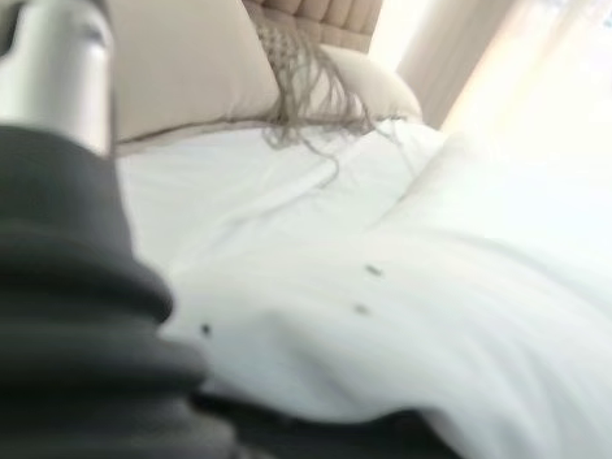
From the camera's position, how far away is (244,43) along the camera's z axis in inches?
37.57

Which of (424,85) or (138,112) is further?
(424,85)

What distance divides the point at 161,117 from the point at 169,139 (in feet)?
0.141

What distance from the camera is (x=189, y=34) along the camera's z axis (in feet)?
2.651

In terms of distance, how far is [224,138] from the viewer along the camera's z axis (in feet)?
2.774

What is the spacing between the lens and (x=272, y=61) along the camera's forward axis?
1059mm

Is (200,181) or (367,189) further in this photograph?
(367,189)

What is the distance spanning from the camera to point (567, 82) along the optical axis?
2876 millimetres

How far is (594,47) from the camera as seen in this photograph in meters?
2.732

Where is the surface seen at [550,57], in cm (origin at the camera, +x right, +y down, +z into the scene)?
(159.9, -112.2, 282.8)

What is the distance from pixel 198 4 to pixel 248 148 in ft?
1.135

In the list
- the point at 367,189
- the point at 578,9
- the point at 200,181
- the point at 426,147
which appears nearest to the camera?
the point at 200,181

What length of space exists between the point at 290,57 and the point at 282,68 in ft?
0.154

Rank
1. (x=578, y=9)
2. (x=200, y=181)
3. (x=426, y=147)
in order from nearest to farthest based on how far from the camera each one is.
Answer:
(x=200, y=181) → (x=426, y=147) → (x=578, y=9)

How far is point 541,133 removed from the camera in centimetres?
307.5

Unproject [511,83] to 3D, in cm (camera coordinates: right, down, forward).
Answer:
(142.7, -101.2, 297.5)

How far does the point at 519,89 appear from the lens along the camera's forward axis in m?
2.981

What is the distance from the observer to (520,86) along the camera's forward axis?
2.967 m

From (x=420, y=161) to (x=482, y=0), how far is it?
2080 millimetres

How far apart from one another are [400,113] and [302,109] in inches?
28.90

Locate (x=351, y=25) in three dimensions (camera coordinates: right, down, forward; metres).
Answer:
(0.192, -0.885, 1.798)

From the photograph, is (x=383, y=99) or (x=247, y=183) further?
(x=383, y=99)

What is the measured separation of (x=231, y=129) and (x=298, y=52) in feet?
1.175
